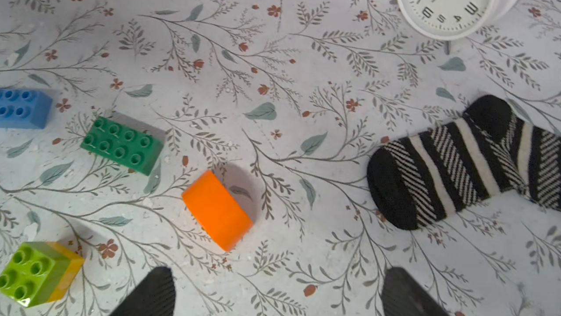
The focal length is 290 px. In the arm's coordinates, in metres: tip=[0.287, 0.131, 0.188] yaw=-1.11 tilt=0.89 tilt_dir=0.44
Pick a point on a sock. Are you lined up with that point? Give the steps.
Sock: pixel (534, 174)
Going straight down, the gripper lands at: (273, 269)
Gap right in the image: about 0.258 m
Gap up in the image: about 0.081 m
Image right, in the arm's axes = (cos(yaw), sin(yaw)) = (cos(-1.11), sin(-1.11)) = (0.445, -0.896)
Image up, in the arm's axes = (-sin(yaw), cos(yaw)) = (0.896, 0.445)
Move = gap right * image right + gap up * image up = 0.258 * (0.445, -0.896) + 0.081 * (0.896, 0.445) = (0.187, -0.195) m
Goal = tip + move = (0.287, 0.131) + (0.187, -0.195) = (0.474, -0.064) m
Length of the move = sqrt(0.187^2 + (-0.195)^2) = 0.270 m
Lined up (within 0.02 m)? 0.270 >= 0.02, so no
